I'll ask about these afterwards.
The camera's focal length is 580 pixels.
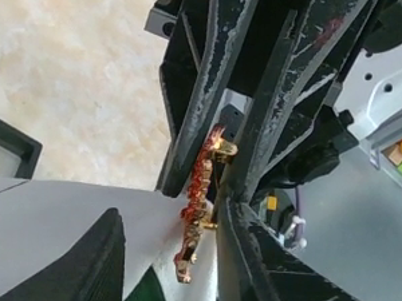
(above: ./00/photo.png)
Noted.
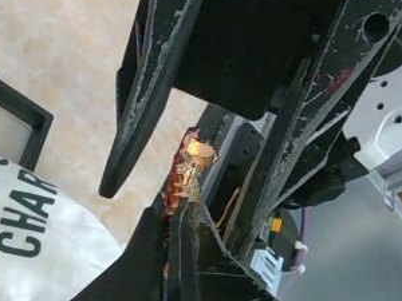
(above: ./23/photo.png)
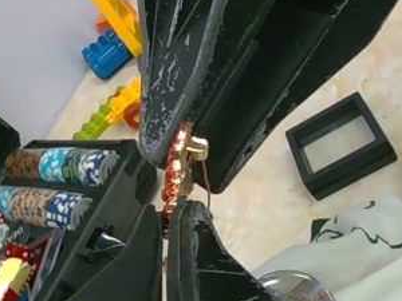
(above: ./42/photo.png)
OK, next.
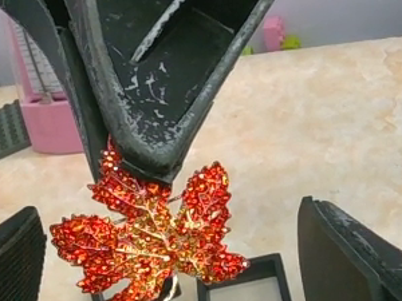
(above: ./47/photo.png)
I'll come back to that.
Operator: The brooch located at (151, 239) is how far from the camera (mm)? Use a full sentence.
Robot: The brooch located at (151, 239) is at a depth of 137 mm.
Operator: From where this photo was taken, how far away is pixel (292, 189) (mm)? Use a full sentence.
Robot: The range from the camera to pixel (292, 189) is 549 mm.
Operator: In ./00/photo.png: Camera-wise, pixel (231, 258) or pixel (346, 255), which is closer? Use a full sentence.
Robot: Of the two, pixel (231, 258) and pixel (346, 255), the one nearest the camera is pixel (231, 258).
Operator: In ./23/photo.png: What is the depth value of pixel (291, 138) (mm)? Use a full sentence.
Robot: The depth of pixel (291, 138) is 172 mm.
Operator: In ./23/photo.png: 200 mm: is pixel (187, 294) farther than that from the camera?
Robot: no
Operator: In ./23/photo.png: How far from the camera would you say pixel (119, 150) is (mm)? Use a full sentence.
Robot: In camera coordinates, pixel (119, 150) has a depth of 170 mm.
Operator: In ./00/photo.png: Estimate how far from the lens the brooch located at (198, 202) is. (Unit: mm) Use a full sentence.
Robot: The distance between the lens and the brooch located at (198, 202) is 152 mm.
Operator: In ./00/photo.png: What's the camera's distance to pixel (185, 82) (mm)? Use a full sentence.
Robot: From the look of it, pixel (185, 82) is 203 mm from the camera.
